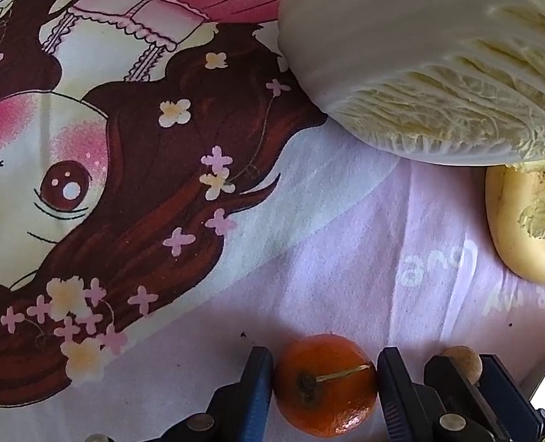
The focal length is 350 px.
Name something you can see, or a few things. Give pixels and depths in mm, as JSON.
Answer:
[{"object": "tangerine", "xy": [326, 385], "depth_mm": 99}]

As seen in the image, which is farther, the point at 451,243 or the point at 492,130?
the point at 451,243

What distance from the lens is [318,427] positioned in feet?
0.328

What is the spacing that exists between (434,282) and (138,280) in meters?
0.130

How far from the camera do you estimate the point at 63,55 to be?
0.377 feet

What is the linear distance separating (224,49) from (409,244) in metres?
0.120

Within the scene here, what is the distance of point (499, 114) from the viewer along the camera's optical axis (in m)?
0.075

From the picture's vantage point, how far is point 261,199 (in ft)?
0.439

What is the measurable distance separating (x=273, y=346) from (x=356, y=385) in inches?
1.48

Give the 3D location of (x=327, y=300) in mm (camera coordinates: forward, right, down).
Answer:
(136, 22, 32)

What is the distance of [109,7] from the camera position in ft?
0.400

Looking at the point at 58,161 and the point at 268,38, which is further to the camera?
the point at 268,38

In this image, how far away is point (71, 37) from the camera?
0.116 m

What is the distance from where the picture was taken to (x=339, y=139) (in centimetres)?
15.0

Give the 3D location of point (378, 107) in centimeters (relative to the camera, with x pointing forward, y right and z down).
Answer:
(10.7, 3.4, -3.8)

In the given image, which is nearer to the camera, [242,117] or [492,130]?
[492,130]

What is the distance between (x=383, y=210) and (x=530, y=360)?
155mm

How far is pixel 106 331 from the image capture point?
0.364ft
